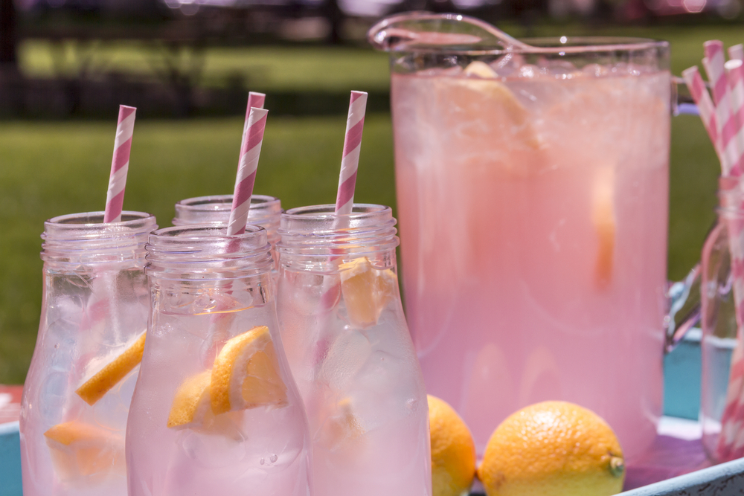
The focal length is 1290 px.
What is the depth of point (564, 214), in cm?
68.3
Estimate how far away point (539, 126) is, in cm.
67.8
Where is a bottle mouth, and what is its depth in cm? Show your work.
Location: (207, 252)
Opposite edges: (148, 253), (270, 252)
Apparent size = sqrt((270 - 148)^2 + (253 - 252)^2) = 122 px
Physical size: about 5.1 cm
Distance = focal length * physical size / apparent size = 1290 * 5.1 / 122 = 53.9 cm
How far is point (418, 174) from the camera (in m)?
0.711
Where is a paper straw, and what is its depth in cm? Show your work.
Location: (722, 105)
Opposite edges: (712, 42), (733, 174)
Apparent size = sqrt((733 - 712)^2 + (174 - 42)^2) = 134 px
Physical size: about 7.2 cm
Distance = focal length * physical size / apparent size = 1290 * 7.2 / 134 = 69.3 cm
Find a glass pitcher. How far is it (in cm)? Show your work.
Location: (532, 217)
Opposite edges: (498, 31), (629, 455)
Apparent size = sqrt((629 - 498)^2 + (455 - 31)^2) = 444 px
Physical size: about 23.9 cm
Distance = focal length * physical size / apparent size = 1290 * 23.9 / 444 = 69.4 cm
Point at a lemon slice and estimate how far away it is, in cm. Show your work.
Location: (603, 224)
Opposite edges: (603, 287), (605, 168)
Apparent size = sqrt((605 - 603)^2 + (287 - 168)^2) = 119 px
Physical size: about 6.4 cm
Distance = focal length * physical size / apparent size = 1290 * 6.4 / 119 = 69.4 cm
